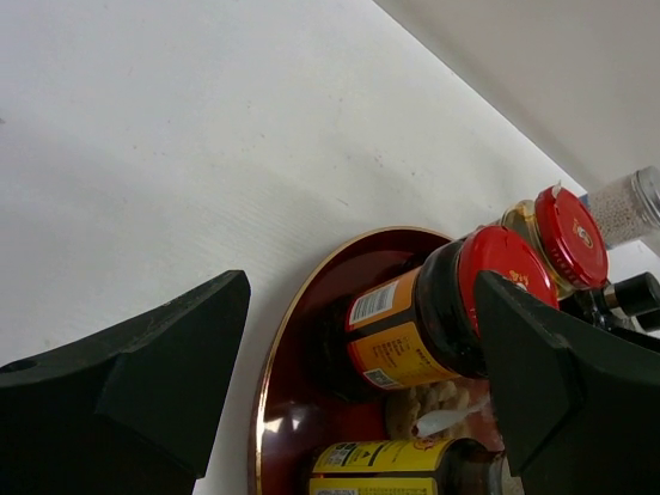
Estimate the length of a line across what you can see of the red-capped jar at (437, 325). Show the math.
Physical size ≈ 13.3 cm
Edge pixels: (329, 386), (544, 267)
Apparent size = √((544 - 329)² + (386 - 267)²) = 246 px
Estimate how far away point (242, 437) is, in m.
0.239
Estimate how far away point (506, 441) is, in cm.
11.4
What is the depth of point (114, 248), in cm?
23.6
